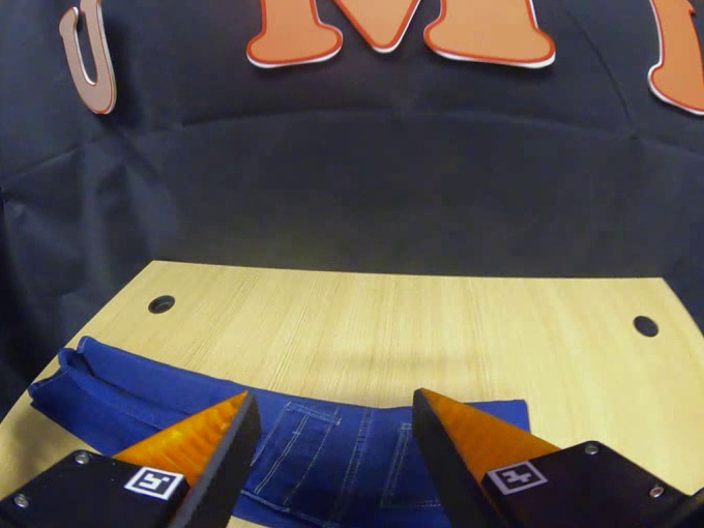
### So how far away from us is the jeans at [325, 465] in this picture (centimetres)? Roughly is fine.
25 centimetres

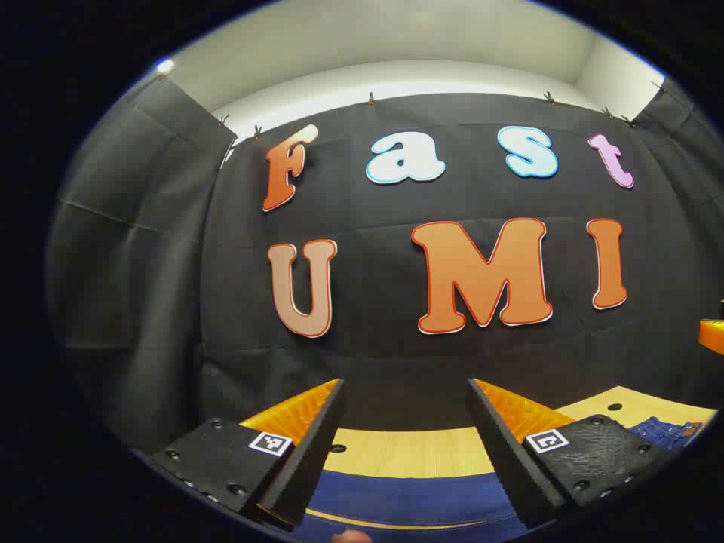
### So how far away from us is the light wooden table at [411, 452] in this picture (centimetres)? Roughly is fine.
50 centimetres

